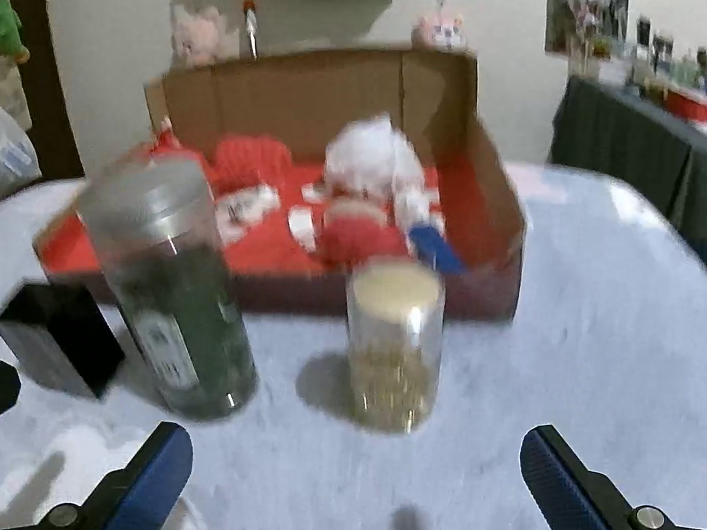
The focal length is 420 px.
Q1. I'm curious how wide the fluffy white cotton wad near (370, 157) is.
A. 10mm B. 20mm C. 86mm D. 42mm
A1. C. 86mm

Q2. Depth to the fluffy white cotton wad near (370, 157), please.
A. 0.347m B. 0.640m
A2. A. 0.347m

